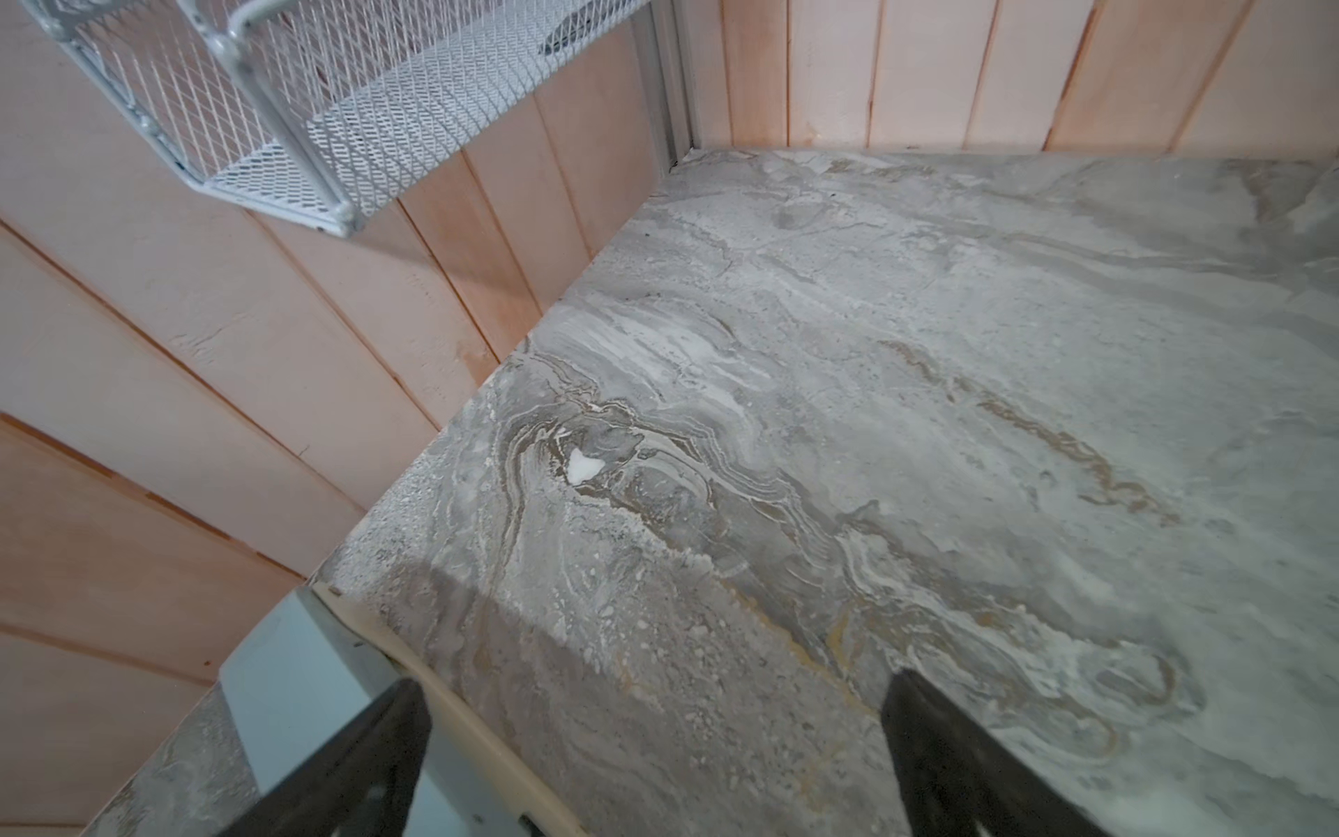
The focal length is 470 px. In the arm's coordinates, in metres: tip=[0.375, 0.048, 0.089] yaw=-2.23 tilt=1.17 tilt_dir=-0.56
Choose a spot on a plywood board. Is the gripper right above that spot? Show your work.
Plywood board: at (932, 33)
Going straight down, the gripper lands at: (710, 753)
Error right in the image ≈ 0.179 m
Error up in the image ≈ 0.359 m
Image right, in the arm's axes = (cos(yaw), sin(yaw)) = (cos(-2.23), sin(-2.23)) = (-0.612, -0.790)
Image up, in the arm's axes = (-sin(yaw), cos(yaw)) = (0.790, -0.612)
Move = error right * image right + error up * image up = 0.179 * (-0.612, -0.790) + 0.359 * (0.790, -0.612) = (0.174, -0.361) m
Goal = tip + move = (0.375, 0.048) + (0.174, -0.361) = (0.549, -0.313) m
Distance to move = sqrt(0.174^2 + (-0.361)^2) = 0.401 m
Lined up (within 0.02 m)? 0.401 >= 0.02, so no
